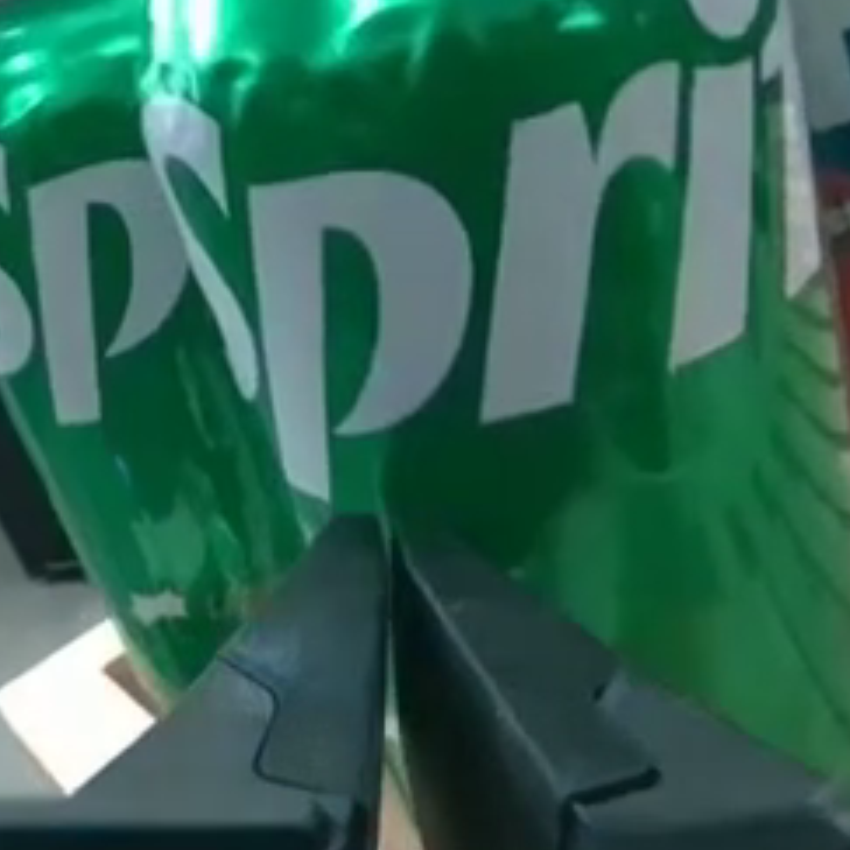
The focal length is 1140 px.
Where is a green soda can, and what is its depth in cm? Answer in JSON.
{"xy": [470, 117], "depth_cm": 9.2}
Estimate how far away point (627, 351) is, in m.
0.10
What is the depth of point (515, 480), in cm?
10.5
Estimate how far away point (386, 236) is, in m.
0.10
